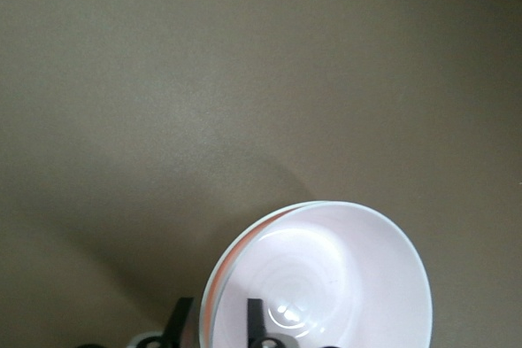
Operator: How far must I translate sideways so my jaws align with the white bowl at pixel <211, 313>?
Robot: 0.4 cm left
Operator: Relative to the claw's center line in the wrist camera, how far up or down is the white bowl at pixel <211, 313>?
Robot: 0.4 cm up
